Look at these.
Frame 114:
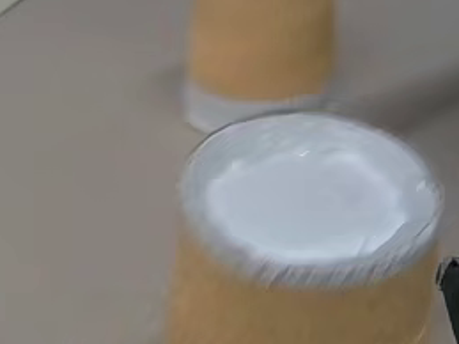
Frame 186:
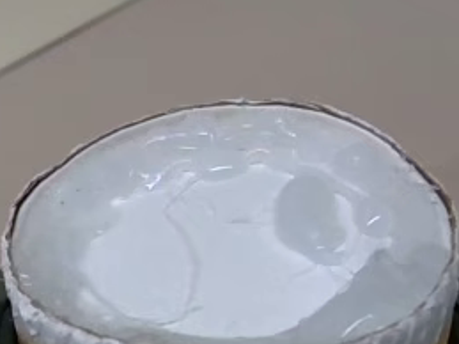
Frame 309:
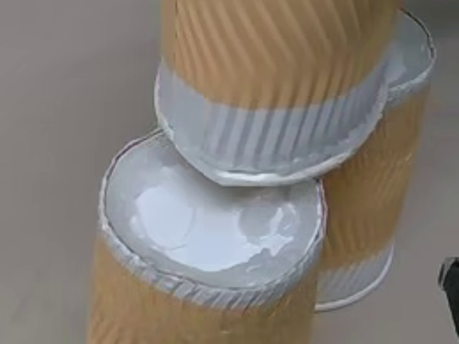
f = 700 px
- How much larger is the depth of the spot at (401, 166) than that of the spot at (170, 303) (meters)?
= 0.070
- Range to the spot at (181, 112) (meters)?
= 0.147
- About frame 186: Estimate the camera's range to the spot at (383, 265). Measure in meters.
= 0.075
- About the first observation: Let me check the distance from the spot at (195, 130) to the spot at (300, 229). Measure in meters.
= 0.180
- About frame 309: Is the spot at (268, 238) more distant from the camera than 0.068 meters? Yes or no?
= yes
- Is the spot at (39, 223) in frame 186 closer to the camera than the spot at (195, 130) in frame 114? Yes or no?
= yes
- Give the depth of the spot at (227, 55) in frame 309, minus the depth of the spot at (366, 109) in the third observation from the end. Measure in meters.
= -0.203
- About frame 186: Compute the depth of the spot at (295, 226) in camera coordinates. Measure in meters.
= 0.084
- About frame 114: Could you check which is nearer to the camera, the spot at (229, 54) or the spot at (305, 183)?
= spot at (305, 183)
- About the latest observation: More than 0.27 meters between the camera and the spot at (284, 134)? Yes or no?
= no
